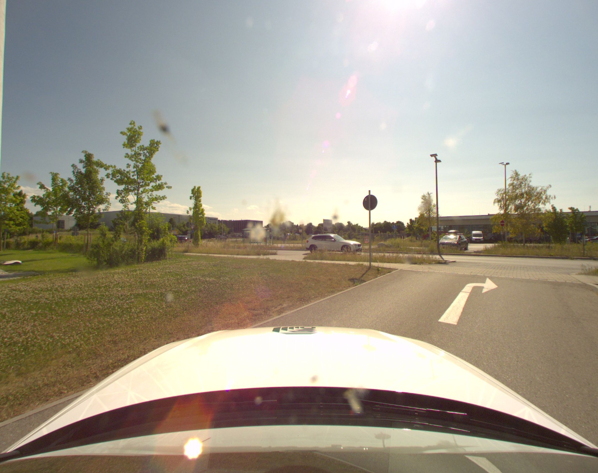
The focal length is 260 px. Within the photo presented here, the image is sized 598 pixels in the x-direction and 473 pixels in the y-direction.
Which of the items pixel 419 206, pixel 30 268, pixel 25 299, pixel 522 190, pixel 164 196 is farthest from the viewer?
pixel 419 206

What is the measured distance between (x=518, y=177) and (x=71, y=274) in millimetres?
37010

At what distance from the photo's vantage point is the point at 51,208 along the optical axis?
20.6 m

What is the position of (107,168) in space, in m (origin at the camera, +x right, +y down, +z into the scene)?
(-9.11, -3.19, 12.16)

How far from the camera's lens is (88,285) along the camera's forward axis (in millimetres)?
6516

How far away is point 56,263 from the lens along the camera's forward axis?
12.0 meters

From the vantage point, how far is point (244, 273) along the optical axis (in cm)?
859

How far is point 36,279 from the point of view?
770 centimetres

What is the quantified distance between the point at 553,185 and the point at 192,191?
34.2 m

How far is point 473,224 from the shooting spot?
224 ft

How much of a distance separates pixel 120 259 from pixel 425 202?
33.5m

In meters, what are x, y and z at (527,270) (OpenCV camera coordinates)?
(8.50, 1.25, 10.25)

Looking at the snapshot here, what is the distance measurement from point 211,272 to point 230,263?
2314 millimetres

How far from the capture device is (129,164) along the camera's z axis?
12594mm

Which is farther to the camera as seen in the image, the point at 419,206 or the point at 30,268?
the point at 419,206

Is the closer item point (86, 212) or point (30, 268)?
point (30, 268)

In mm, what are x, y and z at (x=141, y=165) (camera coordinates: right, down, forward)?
(-7918, -3480, 12822)

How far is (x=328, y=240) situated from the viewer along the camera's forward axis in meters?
20.6

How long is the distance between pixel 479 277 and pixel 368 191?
444cm

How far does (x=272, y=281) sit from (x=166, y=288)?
2681 mm

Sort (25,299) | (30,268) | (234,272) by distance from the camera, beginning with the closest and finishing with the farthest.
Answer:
1. (25,299)
2. (234,272)
3. (30,268)

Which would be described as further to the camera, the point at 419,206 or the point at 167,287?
the point at 419,206

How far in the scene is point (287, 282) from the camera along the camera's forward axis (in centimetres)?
742
